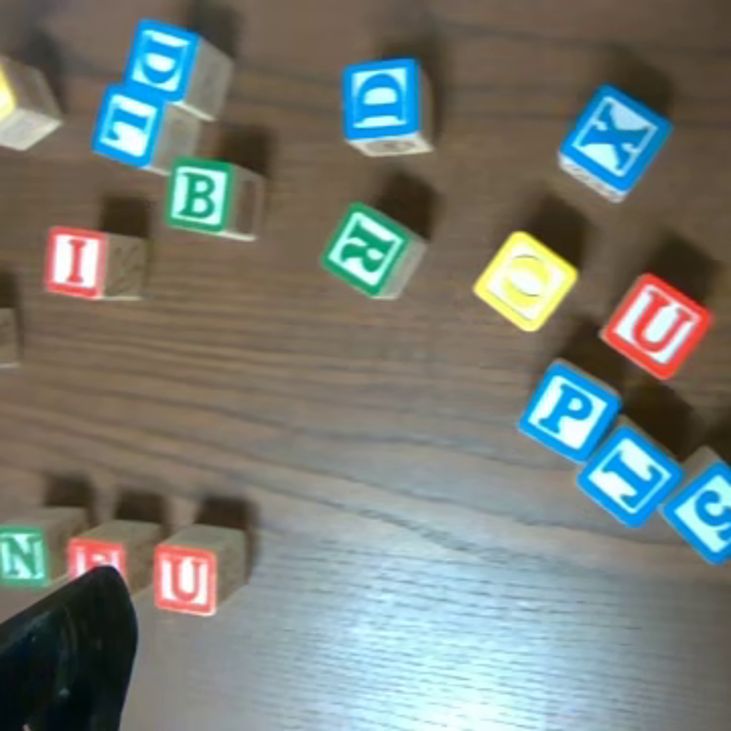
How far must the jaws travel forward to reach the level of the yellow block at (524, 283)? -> 174 mm
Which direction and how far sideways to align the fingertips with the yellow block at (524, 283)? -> 32 mm right
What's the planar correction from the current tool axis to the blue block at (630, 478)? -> 72 mm right, 75 mm down
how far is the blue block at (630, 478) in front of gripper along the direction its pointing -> 141 mm
